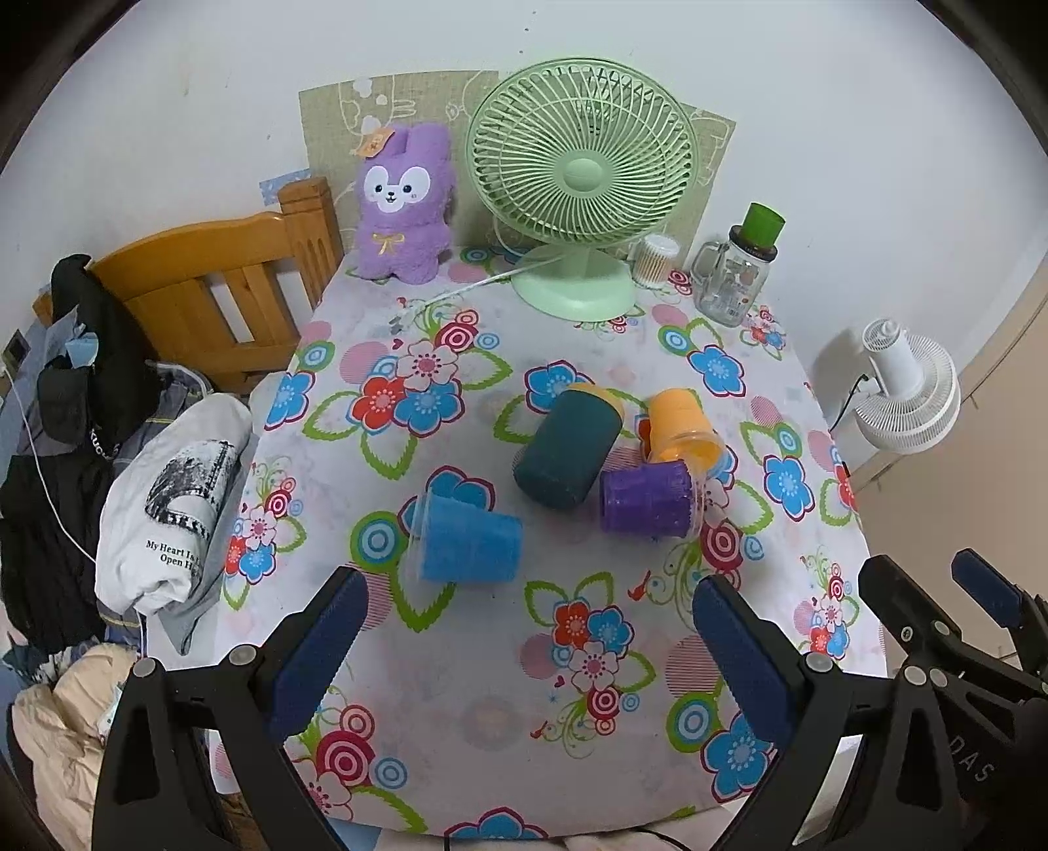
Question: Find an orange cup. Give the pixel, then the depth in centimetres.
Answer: (681,426), 34.1 centimeters

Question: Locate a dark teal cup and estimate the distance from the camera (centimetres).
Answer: (568,446), 33.4 centimeters

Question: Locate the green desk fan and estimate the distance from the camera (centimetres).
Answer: (580,176), 28.8 centimeters

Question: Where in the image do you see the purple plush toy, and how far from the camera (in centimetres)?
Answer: (403,203), 41.5 centimeters

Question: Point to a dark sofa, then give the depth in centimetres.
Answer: No dark sofa in view, so I can't say.

